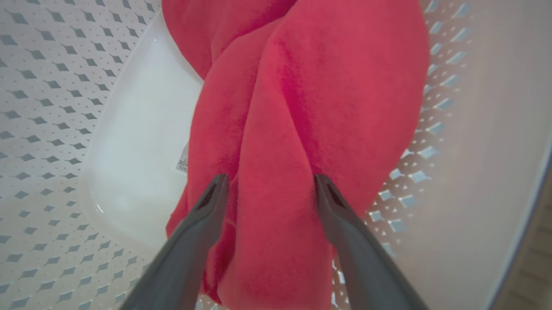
<question>Depth of the point at (37, 151) from the viewer?</question>
<answer>That's 151 mm.</answer>
<question>what's the real distance the point at (37, 151) to the point at (55, 143)</question>
<answer>They're about 14 mm apart.</answer>
<question>Nearer to camera: the point at (55, 143), or the point at (147, 220)?</question>
<answer>The point at (55, 143), by the look of it.</answer>
<question>Can you tell me whether the point at (167, 125) or the point at (91, 244) is closer to the camera?</question>
<answer>It's the point at (91, 244).</answer>
